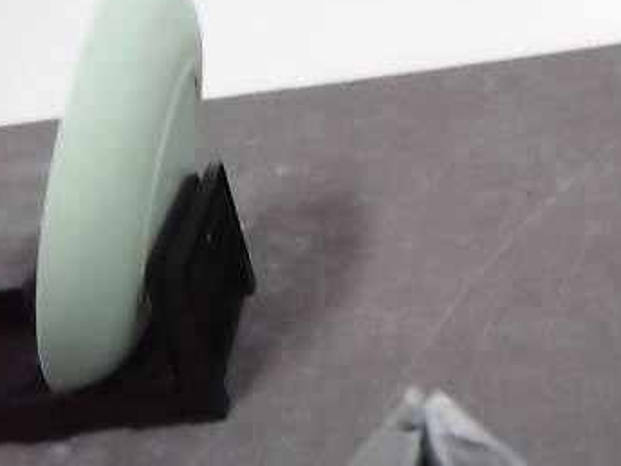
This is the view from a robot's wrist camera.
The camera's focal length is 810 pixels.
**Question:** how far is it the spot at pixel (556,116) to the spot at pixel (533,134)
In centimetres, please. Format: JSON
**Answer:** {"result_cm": 4}

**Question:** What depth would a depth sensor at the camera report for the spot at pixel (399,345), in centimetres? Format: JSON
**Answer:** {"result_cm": 40}

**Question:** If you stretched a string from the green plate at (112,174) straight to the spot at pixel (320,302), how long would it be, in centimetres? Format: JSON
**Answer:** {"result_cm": 18}

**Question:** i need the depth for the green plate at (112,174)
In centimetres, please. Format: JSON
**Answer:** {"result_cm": 30}

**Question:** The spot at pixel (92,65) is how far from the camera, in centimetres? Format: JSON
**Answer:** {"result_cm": 30}

